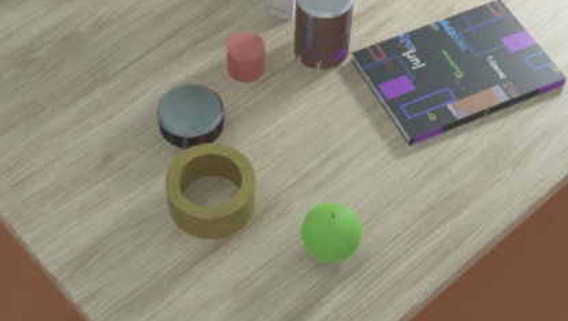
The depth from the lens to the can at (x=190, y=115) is 4.0 feet.
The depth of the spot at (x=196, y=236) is 3.8 feet.
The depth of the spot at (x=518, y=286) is 6.2 feet.
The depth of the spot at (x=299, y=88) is 4.3 feet.
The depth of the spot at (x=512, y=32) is 4.4 feet.
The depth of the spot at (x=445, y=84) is 4.2 feet.
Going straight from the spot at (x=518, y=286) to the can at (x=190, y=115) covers 3.0 feet.
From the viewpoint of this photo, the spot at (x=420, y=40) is 4.4 feet away.
